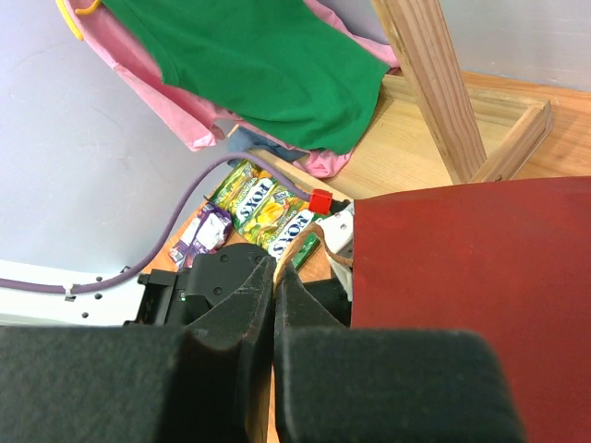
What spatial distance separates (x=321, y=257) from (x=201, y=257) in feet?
1.011

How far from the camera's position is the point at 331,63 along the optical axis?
644 millimetres

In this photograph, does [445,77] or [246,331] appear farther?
[445,77]

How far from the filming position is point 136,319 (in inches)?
12.23

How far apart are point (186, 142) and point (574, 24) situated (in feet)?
1.832

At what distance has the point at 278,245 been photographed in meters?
0.585

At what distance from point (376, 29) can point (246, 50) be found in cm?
25.3

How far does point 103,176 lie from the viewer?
76.5 centimetres

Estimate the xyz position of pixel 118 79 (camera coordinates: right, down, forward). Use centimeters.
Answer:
(-34.0, -27.2, 69.5)

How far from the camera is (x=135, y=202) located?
82.4 centimetres

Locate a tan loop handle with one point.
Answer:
[300, 242]

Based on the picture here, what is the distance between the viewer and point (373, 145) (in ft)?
1.999

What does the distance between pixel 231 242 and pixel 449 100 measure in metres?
0.480

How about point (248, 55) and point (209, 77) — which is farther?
point (248, 55)

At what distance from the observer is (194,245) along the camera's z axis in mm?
729

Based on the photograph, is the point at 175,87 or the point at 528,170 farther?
the point at 175,87

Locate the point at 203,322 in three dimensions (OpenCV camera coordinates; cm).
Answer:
(-2.0, 2.3, 8.1)

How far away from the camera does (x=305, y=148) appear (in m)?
0.636
